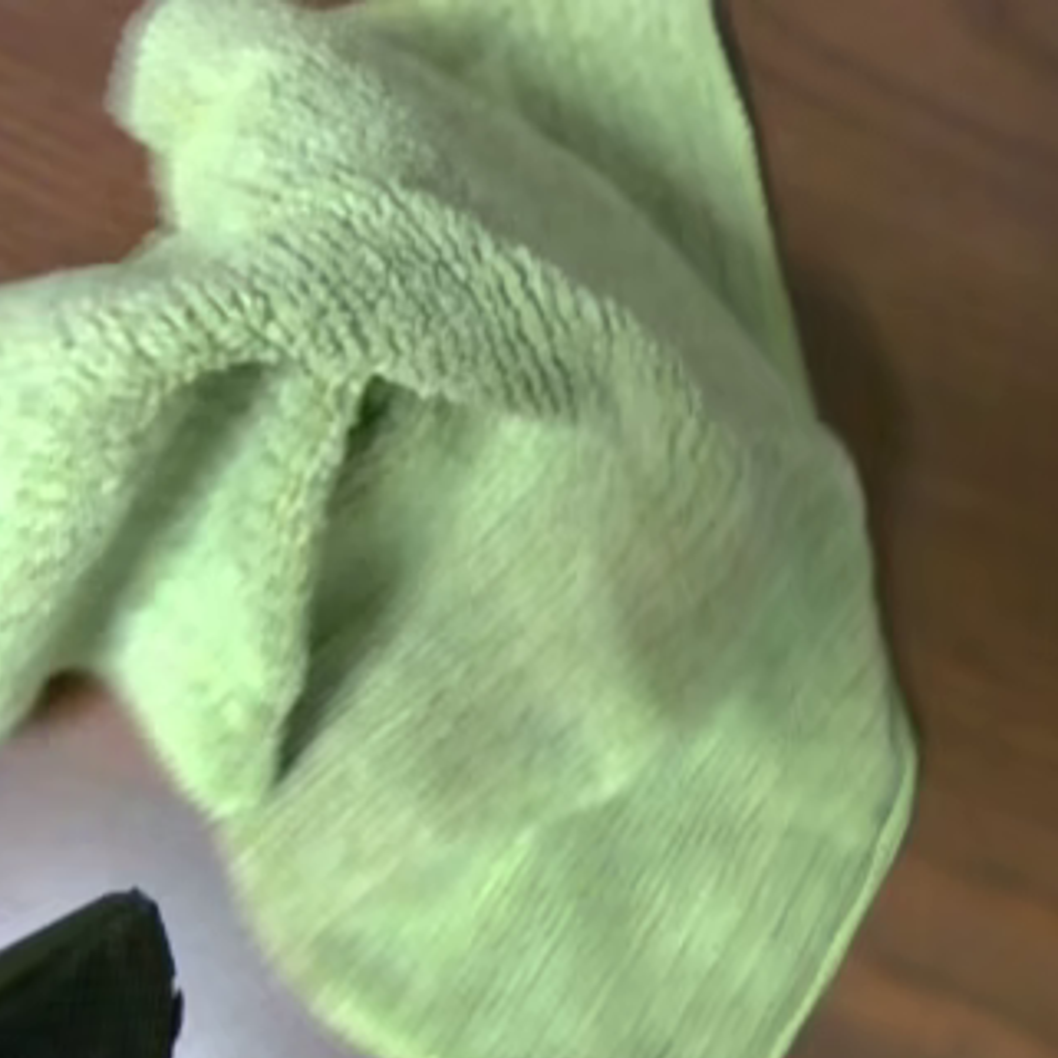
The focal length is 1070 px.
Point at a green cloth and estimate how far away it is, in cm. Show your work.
Pixel: (370, 472)
Endpoints: (221, 849), (727, 77)
Span in pixels = √((727 − 221)² + (849 − 77)²) = 923 px
Physical span ≈ 20.4 cm
Distance from the camera = focal length × physical span ÷ span in pixels = 1070 × 20.4 ÷ 923 = 23.6 cm
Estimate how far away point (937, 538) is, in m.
0.242
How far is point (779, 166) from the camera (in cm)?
24.9
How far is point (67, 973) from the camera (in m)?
0.084
